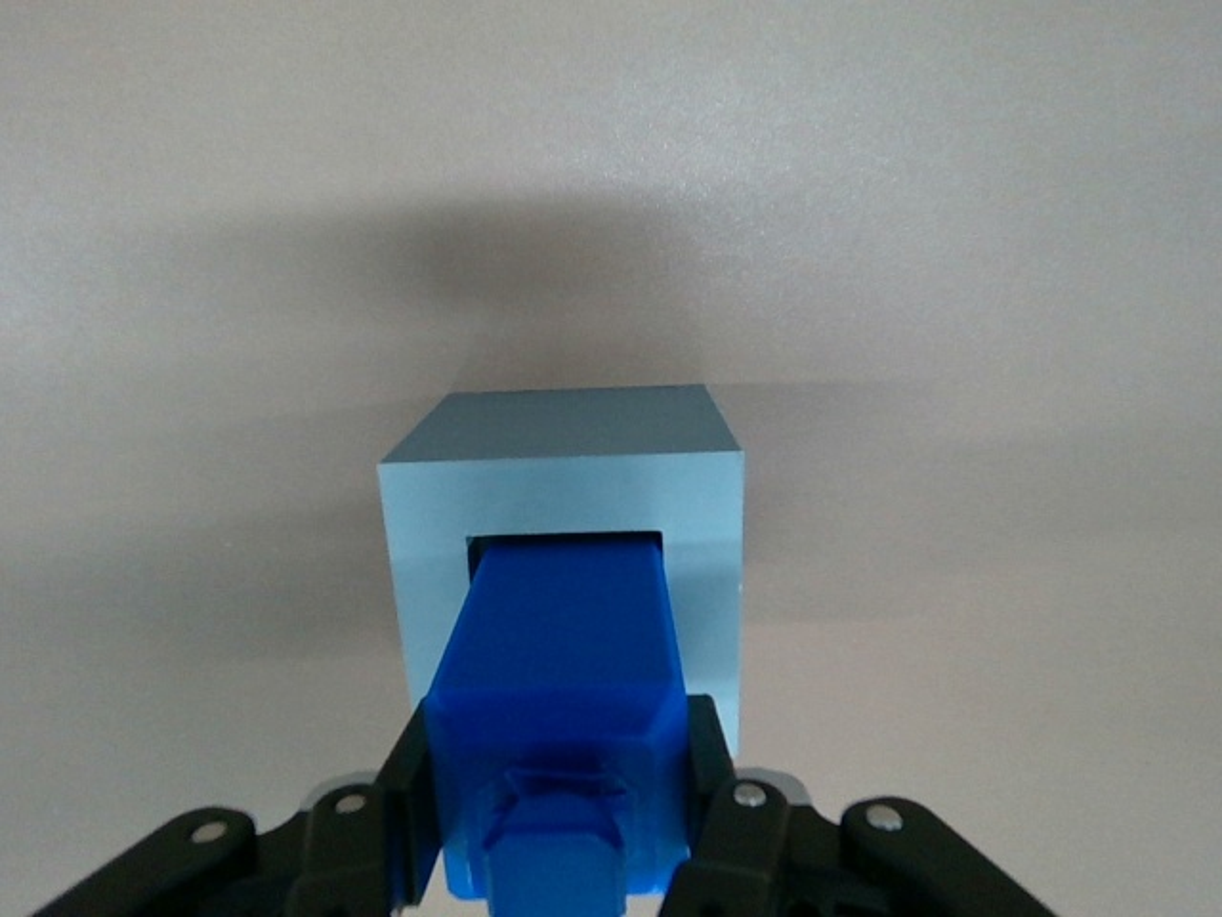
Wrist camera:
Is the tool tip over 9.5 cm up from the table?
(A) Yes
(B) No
A
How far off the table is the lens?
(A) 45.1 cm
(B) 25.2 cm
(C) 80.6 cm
B
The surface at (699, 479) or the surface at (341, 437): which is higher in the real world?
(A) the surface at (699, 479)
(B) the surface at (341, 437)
A
